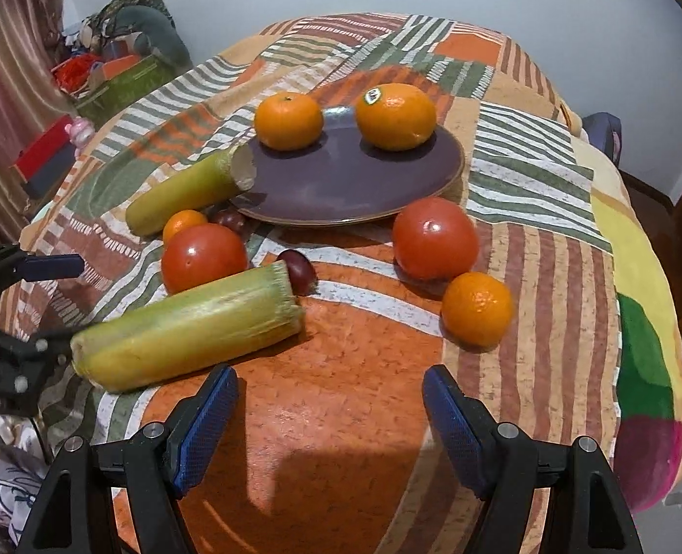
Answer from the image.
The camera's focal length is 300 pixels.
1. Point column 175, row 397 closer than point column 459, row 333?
Yes.
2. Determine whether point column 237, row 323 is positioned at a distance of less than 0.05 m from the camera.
No.
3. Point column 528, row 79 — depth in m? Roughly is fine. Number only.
0.37
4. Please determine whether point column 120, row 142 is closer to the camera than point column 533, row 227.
No.
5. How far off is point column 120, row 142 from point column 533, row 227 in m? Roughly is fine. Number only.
0.50
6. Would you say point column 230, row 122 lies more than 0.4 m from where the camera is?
No.
